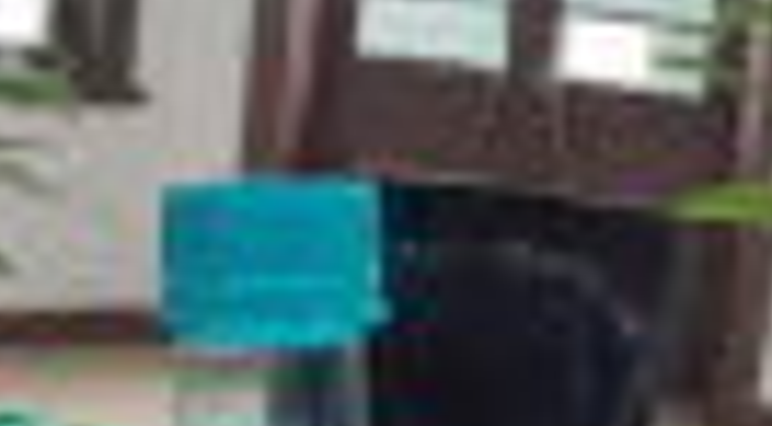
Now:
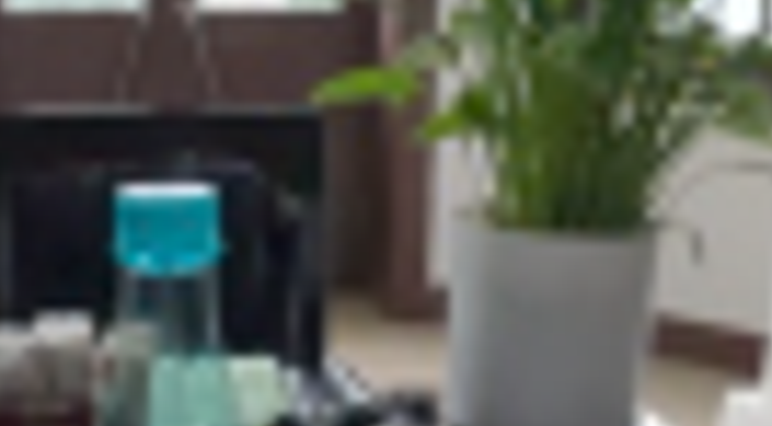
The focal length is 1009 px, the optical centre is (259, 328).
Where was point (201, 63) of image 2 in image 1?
[557, 137]
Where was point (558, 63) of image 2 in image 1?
out of view
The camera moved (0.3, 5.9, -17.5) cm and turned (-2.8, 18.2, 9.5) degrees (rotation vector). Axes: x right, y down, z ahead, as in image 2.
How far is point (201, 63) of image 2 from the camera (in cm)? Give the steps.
In image 1: (557, 137)
Lens distortion: too large to triangulate
Estimated depth ~ 461.6 cm
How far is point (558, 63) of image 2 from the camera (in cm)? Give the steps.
In image 1: out of view, so can't triangulate
Estimated depth ~ 70.4 cm
